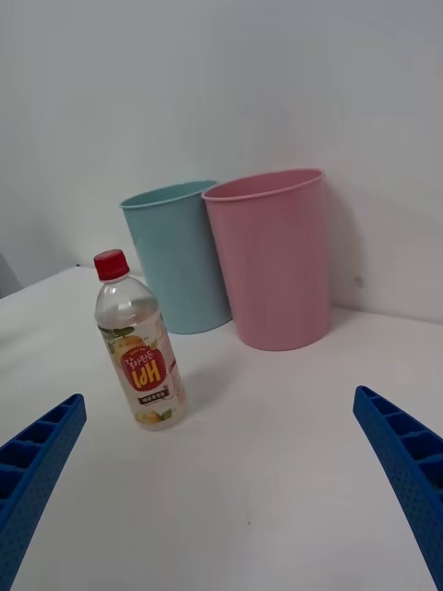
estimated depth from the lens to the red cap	35cm
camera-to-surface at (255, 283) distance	47cm
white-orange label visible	yes
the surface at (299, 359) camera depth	49cm
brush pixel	no brush in view
